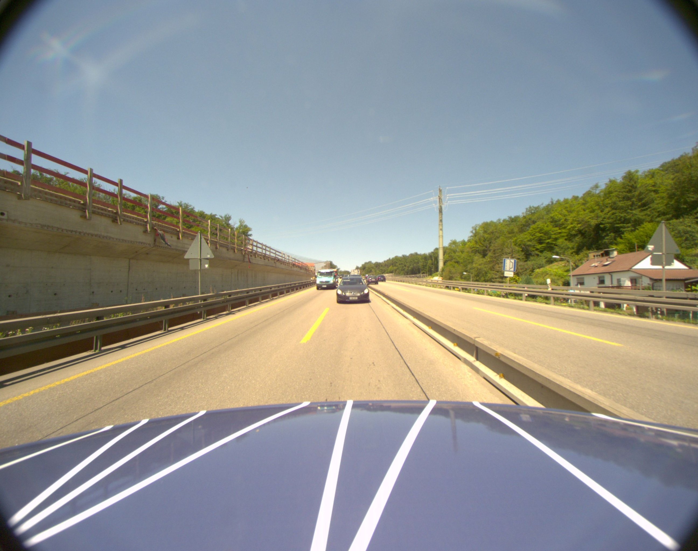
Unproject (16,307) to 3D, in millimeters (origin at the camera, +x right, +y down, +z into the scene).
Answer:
(-10152, 906, 7462)

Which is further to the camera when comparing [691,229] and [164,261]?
[691,229]

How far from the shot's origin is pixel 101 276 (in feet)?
32.7

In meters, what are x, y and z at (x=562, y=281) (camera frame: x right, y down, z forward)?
(49.44, 0.67, 57.12)

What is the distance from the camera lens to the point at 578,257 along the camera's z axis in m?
59.0

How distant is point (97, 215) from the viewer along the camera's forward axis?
28.9ft

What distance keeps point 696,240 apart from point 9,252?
236ft

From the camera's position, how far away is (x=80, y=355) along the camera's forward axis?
5817 millimetres

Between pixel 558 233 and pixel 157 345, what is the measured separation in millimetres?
104062

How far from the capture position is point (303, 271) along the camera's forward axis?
2127 inches

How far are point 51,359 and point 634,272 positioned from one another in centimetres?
5179

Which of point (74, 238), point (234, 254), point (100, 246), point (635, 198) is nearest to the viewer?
point (74, 238)

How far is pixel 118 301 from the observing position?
10701 mm

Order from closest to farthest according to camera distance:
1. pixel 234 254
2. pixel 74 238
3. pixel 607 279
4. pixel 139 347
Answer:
pixel 139 347 < pixel 74 238 < pixel 234 254 < pixel 607 279

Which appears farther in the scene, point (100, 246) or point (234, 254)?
point (234, 254)

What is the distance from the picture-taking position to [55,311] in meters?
8.43

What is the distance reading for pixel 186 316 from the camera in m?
7.96

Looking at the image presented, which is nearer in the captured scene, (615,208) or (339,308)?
(339,308)

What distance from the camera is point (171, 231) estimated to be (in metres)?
12.5

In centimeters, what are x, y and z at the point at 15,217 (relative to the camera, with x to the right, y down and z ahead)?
(-906, -165, 664)

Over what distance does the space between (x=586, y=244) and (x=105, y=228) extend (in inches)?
3788

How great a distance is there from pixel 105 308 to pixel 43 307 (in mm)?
2108

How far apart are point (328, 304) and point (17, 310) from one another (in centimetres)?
1120
